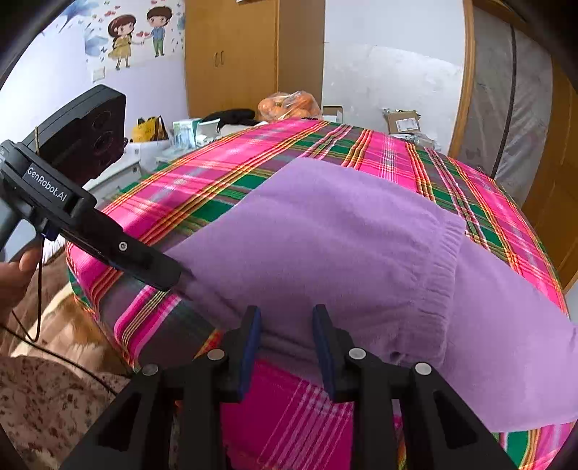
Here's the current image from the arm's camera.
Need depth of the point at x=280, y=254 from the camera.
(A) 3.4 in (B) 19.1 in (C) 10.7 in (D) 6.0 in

D

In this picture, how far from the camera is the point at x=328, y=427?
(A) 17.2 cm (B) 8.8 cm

B

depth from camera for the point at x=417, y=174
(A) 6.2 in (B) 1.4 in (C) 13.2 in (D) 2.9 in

C

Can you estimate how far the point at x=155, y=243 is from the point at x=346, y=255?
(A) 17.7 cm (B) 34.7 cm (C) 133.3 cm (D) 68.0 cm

A

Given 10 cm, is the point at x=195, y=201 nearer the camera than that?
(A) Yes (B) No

B

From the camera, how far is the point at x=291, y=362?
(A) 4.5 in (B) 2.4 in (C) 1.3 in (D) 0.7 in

A

